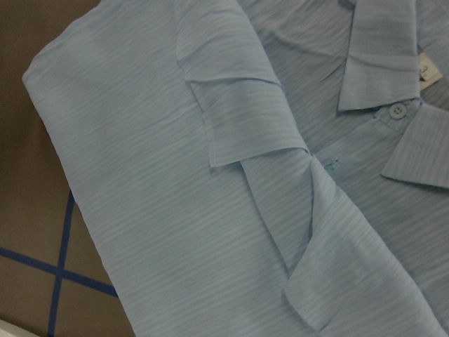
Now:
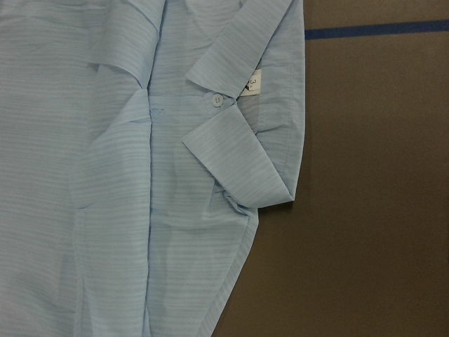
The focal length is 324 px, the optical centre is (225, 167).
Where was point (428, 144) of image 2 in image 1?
out of view
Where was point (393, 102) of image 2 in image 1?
out of view
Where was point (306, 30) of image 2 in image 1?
out of view
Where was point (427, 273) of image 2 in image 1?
out of view
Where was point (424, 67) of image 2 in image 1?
out of view
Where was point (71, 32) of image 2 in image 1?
out of view
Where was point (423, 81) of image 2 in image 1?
out of view
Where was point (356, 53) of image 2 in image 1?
out of view
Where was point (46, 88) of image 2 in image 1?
out of view
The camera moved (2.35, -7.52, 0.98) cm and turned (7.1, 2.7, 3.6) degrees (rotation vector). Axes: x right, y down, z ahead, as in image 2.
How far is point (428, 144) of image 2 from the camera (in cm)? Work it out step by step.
In image 1: out of view, so can't triangulate
Depth ≈ 25.9 cm
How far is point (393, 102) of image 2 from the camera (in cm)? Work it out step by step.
In image 1: out of view, so can't triangulate
Depth ≈ 27.2 cm
